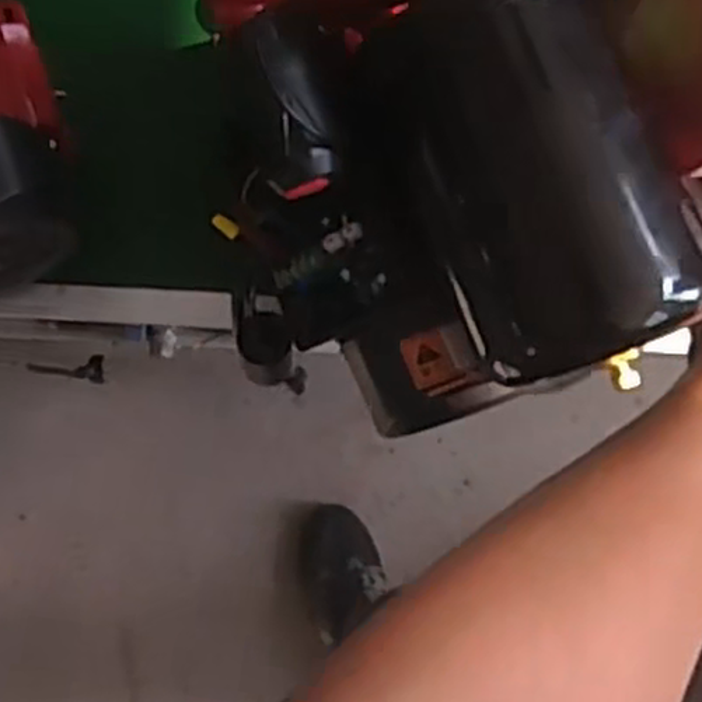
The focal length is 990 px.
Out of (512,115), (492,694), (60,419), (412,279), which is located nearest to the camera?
(492,694)

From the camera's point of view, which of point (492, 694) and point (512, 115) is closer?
point (492, 694)

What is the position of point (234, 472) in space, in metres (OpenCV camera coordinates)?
(-0.156, 0.160, 1.321)

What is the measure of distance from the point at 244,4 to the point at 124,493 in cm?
101.1

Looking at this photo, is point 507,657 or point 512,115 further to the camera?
point 512,115

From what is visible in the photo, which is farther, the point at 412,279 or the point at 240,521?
the point at 240,521

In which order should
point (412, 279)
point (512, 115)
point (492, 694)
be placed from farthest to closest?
point (412, 279)
point (512, 115)
point (492, 694)

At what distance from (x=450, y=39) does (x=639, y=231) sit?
106mm

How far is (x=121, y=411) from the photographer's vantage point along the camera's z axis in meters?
1.279

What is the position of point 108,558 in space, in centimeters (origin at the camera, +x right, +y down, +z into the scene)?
(-32.9, 27.9, 133.6)

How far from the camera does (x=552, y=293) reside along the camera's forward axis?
0.396 meters

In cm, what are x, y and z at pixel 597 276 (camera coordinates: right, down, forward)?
(9.4, -2.9, 39.1)

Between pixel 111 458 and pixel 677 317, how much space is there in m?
1.018

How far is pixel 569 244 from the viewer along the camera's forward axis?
391 millimetres

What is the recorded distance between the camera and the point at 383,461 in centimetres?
130.5

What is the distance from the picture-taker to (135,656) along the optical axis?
4.437 ft

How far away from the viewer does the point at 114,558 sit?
52.60 inches

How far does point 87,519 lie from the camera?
52.06 inches

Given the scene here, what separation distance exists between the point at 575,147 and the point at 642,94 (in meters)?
0.118

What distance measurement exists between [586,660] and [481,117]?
0.666 ft

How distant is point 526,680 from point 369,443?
1008 mm

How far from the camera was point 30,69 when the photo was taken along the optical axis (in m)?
0.572

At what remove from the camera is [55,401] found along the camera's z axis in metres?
1.262
